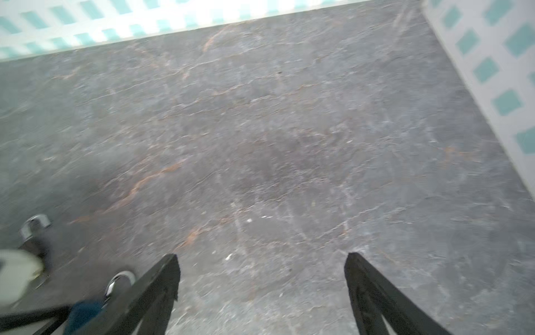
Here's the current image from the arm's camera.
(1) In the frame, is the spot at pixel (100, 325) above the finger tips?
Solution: No.
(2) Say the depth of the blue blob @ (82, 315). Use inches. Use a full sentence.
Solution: Seen from the camera, the blue blob @ (82, 315) lies at a depth of 8.5 in.
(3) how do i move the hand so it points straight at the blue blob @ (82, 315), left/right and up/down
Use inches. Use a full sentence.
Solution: To point right at the blue blob @ (82, 315), I need to shift 8.1 in to the left and 6.2 in down.
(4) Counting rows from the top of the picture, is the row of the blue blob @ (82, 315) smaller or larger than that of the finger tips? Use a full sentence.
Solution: The row number is larger for the blue blob @ (82, 315).
